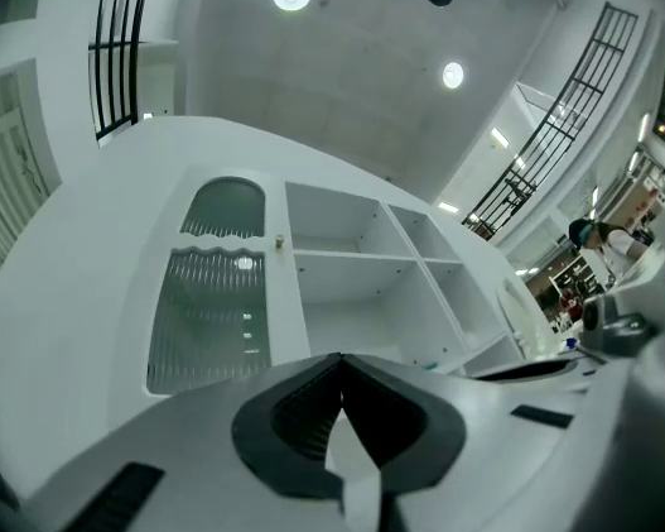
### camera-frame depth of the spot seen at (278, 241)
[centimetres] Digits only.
37.6

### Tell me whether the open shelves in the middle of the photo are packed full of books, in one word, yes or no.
No

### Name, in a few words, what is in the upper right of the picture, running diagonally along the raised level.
black metal railing

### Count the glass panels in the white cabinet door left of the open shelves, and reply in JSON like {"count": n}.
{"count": 2}

